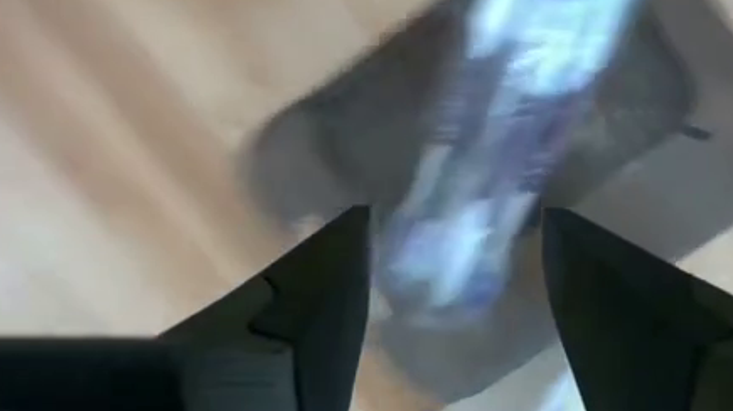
What lateral offset do the fingertips have to make up to be aligned with the toothbrushes at (516, 125)? Answer in a sentence. Answer: The horizontal offset in the image from the tool tip to the toothbrushes at (516, 125) is 3.2 cm to the right.
tcp to the toothbrushes at (516, 125) along the approach axis, how far
Answer in a sentence. Answer: The toothbrushes at (516, 125) lies ahead of the gripper tips, along the gripper axis, by 10.4 cm.
